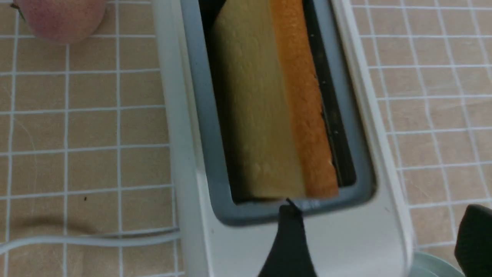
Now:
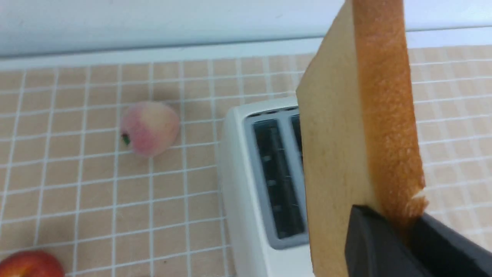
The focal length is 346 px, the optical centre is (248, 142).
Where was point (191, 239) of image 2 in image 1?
[125, 168]
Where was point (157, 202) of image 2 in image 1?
[77, 112]
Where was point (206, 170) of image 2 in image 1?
[152, 74]
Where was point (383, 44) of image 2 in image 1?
moved
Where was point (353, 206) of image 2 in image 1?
on the gripper
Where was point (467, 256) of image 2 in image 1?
on the gripper
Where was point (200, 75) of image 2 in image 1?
out of view
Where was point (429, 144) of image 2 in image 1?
[461, 63]
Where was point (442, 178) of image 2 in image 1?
[469, 109]
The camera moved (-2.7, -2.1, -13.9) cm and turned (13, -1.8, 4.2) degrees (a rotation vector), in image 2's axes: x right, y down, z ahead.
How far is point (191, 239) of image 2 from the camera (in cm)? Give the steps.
In image 1: (125, 168)
Lens distortion: small
With the camera's turn undone = (125, 168) rotated by (-13, 1.8, -4.2) degrees = (137, 258)
Parallax in x = 137 - 191 = -54 px
Pixels from centre = 137 - 248 = -111 px
Depth = (focal length × move right - pixels from centre × move ahead) / parallax = (346 × (-2.7) - (-111) × (-13.9)) / (-54) = (-934.2 - 1542.9) / (-54) = -2477.1 / (-54) = 45.9 cm
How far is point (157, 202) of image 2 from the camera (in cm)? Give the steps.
In image 1: (77, 112)
Lens distortion: small
With the camera's turn undone = (77, 112) rotated by (-13, 1.8, -4.2) degrees = (90, 203)
Parallax in x = 90 - 157 = -67 px
Pixels from centre = 90 - 248 = -158 px
Depth = (focal length × move right - pixels from centre × move ahead) / parallax = (346 × (-2.7) - (-158) × (-13.9)) / (-67) = (-934.2 - 2196.2) / (-67) = -3130.4 / (-67) = 46.7 cm
